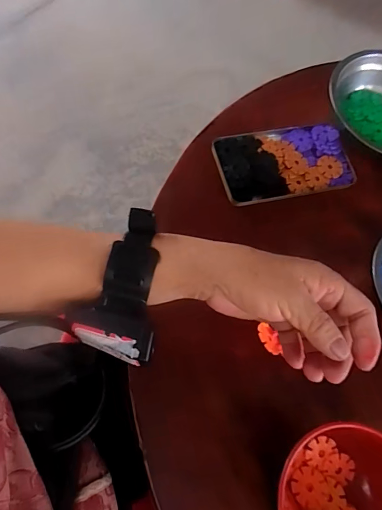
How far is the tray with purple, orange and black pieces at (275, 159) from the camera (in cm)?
45.3
